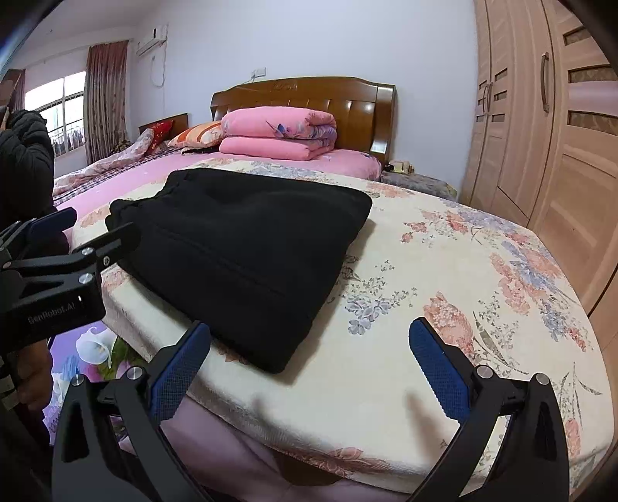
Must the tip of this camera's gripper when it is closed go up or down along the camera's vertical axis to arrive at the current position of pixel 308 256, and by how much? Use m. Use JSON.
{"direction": "up", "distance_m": 0.037}

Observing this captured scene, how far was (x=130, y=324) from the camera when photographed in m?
0.199

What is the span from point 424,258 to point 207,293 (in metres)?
0.261

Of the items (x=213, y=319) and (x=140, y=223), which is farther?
(x=140, y=223)

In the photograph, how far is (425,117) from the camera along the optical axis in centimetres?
137.7

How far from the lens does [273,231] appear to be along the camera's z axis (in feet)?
0.705

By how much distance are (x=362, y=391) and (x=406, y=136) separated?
1.837m

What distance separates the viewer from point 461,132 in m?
1.301

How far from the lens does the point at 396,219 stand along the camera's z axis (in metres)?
0.387

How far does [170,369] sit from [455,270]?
31.3 centimetres

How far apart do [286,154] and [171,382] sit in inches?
51.86

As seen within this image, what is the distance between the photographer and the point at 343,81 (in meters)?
1.420

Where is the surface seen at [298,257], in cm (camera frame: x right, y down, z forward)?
(-1.0, 0.1, 20.3)

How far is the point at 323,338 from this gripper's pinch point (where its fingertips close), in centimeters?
7.2

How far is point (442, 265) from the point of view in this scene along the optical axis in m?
0.280

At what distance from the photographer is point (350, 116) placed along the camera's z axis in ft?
4.874

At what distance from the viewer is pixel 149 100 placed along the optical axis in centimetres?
240.5

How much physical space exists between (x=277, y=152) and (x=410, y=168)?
102.1 centimetres

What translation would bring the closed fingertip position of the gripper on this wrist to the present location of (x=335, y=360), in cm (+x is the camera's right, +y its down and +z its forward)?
(1.9, 4.5, 4.4)

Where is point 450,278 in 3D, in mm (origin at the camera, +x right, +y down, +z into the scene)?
(172, 27, 257)

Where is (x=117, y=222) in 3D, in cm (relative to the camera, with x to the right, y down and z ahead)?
(-23.3, -4.1, 21.6)

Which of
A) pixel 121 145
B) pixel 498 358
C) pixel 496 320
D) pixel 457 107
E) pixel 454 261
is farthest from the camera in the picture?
pixel 121 145

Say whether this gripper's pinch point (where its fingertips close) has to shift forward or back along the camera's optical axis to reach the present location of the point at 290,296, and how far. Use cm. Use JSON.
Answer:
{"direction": "forward", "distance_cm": 4.1}

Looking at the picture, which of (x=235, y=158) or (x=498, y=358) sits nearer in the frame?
(x=498, y=358)

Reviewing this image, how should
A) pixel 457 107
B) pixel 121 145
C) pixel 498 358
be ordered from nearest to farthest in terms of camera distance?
pixel 498 358 → pixel 457 107 → pixel 121 145

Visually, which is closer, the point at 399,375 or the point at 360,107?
the point at 399,375

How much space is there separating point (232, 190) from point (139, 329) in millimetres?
214
